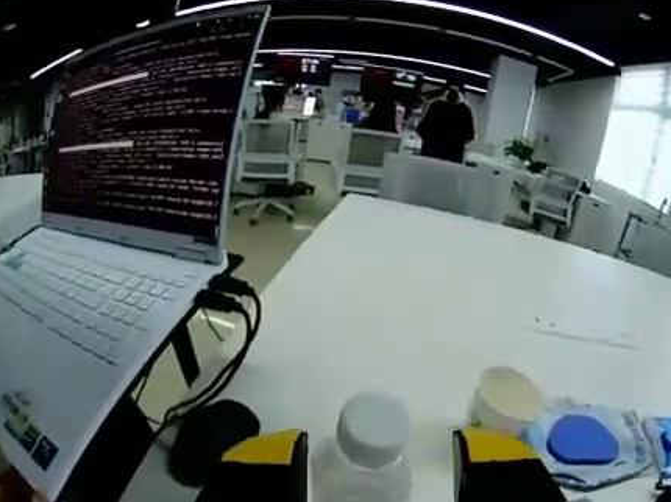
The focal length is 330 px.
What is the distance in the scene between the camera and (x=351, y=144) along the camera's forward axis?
90.25 inches

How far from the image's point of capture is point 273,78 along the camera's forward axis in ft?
10.474

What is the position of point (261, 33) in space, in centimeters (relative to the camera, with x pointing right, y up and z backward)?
(-7.2, 19.5, -24.4)

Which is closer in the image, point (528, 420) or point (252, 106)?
point (528, 420)

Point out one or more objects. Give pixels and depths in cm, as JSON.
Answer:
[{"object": "bottle", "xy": [361, 473], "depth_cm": 11.9}, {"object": "paper cup", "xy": [506, 399], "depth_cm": 24.5}]

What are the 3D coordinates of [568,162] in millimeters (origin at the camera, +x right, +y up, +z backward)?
(3627, 1542, -4172)

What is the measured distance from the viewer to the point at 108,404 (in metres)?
0.145

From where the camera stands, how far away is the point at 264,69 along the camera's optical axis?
343.0 cm

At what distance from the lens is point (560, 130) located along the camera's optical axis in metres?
4.472

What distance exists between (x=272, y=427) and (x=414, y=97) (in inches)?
133.79

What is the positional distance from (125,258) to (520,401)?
0.398 meters

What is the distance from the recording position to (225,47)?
0.246 metres

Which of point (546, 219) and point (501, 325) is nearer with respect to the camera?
point (501, 325)

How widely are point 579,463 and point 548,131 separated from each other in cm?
651.3

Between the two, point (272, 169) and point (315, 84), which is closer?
point (272, 169)

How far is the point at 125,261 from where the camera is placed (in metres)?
0.272

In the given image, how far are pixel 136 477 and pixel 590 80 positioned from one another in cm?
607.9

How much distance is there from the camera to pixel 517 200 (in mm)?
3096
